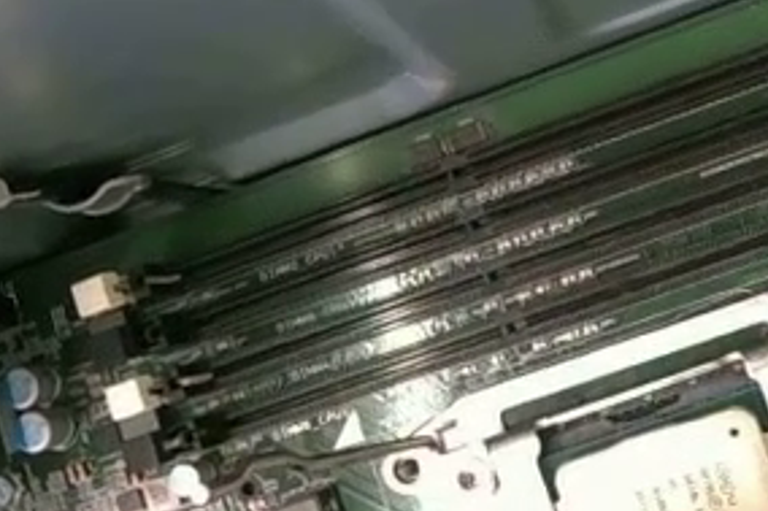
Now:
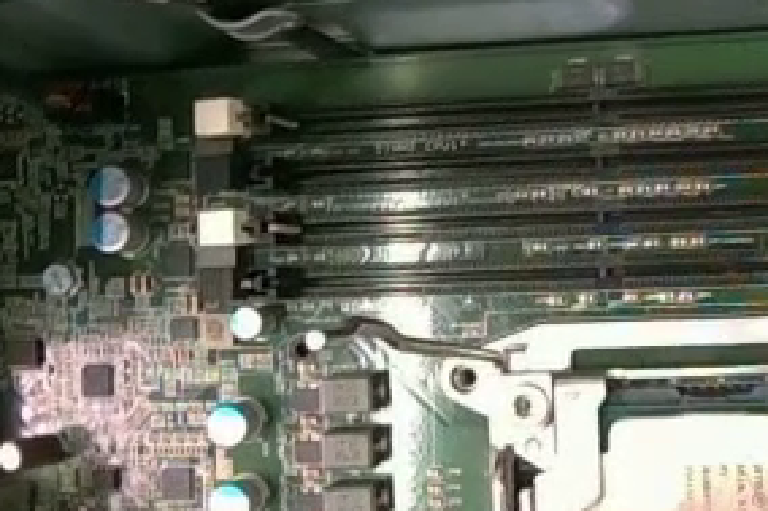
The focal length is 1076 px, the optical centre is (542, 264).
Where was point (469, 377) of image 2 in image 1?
[412, 467]
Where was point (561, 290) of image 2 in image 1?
[472, 358]
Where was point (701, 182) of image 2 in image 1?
[572, 216]
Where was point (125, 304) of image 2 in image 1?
[70, 494]
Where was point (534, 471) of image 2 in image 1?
out of view
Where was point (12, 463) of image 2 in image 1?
out of view
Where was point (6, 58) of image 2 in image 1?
out of view
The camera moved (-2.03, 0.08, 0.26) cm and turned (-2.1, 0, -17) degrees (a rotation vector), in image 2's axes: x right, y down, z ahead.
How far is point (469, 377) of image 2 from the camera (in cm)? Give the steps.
Same point in image 1: (412, 467)
Lens distortion: small
With the camera's turn undone = (412, 467) rotated by (2.1, 0, 17) degrees = (365, 381)
Shift in x = 365 - 469 = -104 px
Pixels from centre = 365 - 542 = -177 px
Depth = (focal length · move right - pixels from centre · move ahead) / shift = (1076 · (-2.03) - (-177) · 0.26) / (-104) = (-2184.28 - (-46.02)) / (-104) = -2138.26 / (-104) = 20.6 cm
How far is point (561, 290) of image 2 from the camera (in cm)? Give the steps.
Same point in image 1: (472, 358)
Lens distortion: small
With the camera's turn undone = (472, 358) rotated by (2.1, 0, 17) degrees = (454, 294)
Shift in x = 454 - 561 = -107 px
Pixels from centre = 454 - 542 = -88 px
Depth = (focal length · move right - pixels from centre · move ahead) / shift = (1076 · (-2.03) - (-88) · 0.26) / (-107) = (-2184.28 - (-22.88)) / (-107) = -2161.4 / (-107) = 20.2 cm
